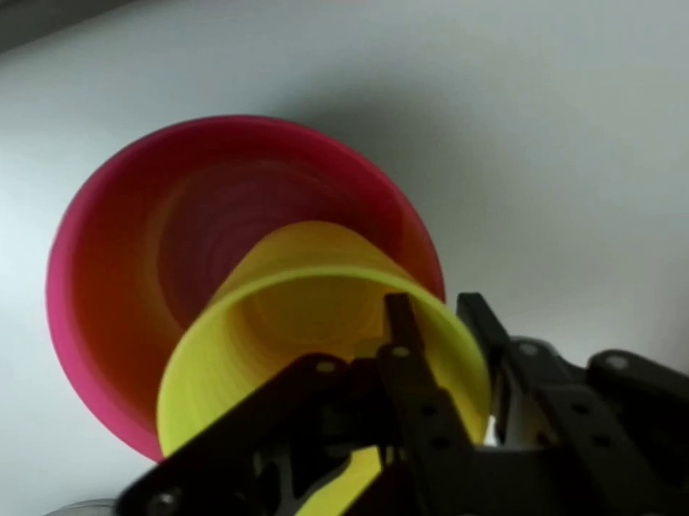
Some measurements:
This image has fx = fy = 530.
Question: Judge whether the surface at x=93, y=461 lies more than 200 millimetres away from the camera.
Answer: Yes

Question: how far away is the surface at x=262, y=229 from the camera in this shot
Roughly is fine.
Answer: 201 millimetres

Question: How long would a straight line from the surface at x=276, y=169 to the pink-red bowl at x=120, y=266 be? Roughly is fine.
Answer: 66 millimetres

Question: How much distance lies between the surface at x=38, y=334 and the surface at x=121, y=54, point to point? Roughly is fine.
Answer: 120 millimetres

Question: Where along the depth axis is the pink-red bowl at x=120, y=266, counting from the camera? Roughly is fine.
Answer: 187 millimetres

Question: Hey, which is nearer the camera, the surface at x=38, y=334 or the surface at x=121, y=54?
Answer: The surface at x=121, y=54

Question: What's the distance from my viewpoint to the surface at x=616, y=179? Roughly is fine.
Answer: 197 millimetres

